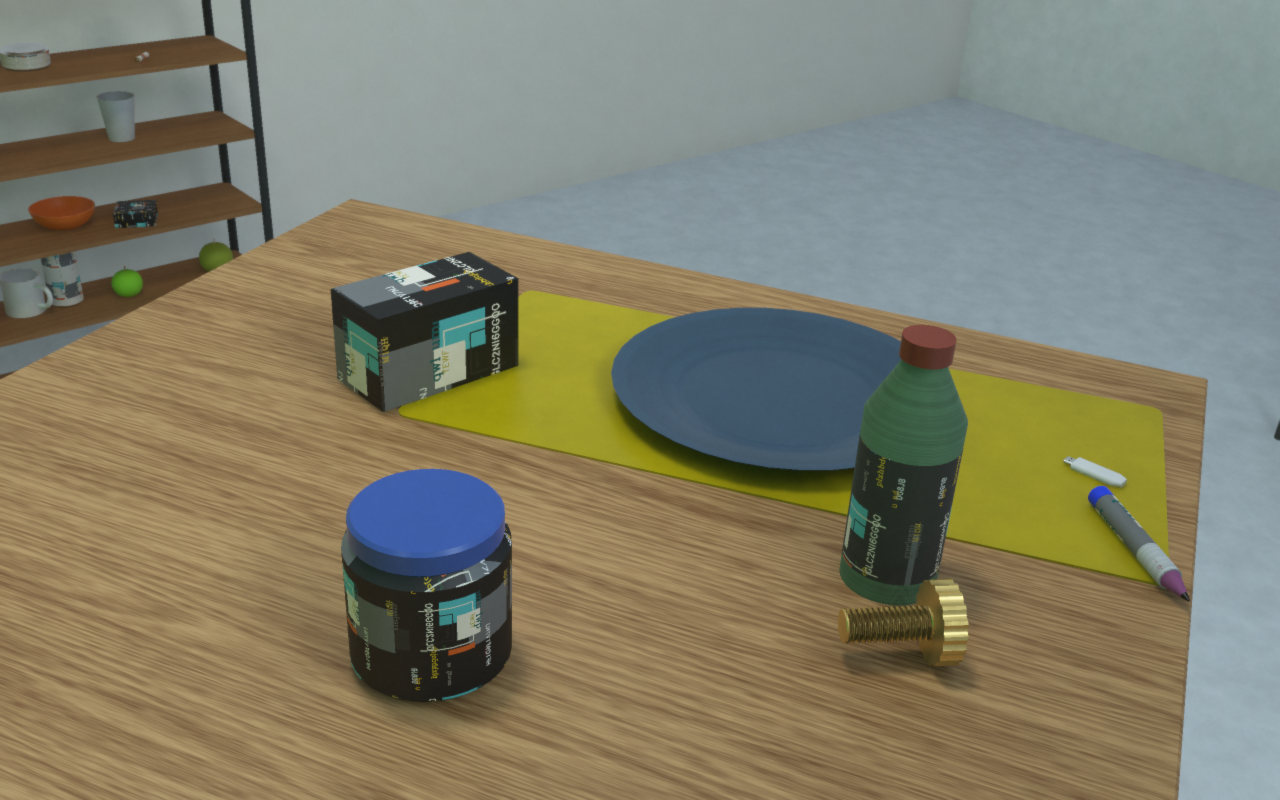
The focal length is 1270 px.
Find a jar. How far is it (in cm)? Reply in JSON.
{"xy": [428, 584], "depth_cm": 62.8}
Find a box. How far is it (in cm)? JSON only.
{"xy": [425, 329], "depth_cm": 92.5}
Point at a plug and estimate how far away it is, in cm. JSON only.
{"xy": [1096, 471], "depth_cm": 89.3}
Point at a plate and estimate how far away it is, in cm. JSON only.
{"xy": [757, 384], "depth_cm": 98.7}
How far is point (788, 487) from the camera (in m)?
0.87
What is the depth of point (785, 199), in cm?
389.5
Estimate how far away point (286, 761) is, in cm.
62.7
